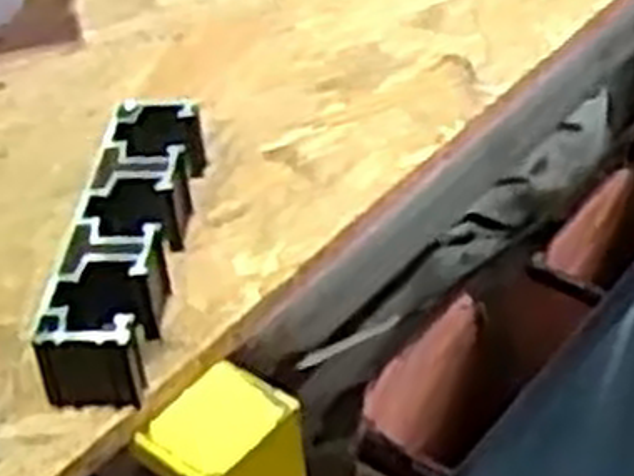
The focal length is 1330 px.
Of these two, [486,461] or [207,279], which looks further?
[207,279]

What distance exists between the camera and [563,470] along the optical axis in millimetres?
401

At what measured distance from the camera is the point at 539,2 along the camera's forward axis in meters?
0.626

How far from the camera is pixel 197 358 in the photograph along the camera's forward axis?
1.505 ft

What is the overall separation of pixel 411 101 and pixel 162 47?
0.126 meters

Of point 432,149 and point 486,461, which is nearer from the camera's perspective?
point 486,461

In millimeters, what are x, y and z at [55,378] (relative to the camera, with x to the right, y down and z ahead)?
(-85, 46, 439)

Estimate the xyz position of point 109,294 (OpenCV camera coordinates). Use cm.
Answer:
(-6.9, 1.9, 44.5)

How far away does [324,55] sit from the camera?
23.53 inches

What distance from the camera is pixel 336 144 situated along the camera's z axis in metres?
0.547

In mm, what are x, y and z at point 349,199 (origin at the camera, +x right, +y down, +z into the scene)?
(13, -15, 517)

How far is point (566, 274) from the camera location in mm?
1103

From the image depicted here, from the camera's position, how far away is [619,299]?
45.0 centimetres

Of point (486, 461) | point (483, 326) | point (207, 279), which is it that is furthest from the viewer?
point (483, 326)

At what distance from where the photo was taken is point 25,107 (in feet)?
1.933

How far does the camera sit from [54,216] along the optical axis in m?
0.516

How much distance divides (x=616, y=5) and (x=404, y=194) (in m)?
0.173

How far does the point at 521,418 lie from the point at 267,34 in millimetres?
269

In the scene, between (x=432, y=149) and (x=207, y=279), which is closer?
(x=207, y=279)

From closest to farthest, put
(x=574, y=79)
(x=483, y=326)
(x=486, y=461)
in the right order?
(x=486, y=461) < (x=574, y=79) < (x=483, y=326)

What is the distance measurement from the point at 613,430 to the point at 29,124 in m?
0.294

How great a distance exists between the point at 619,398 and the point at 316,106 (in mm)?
208

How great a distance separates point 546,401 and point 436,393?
607 mm
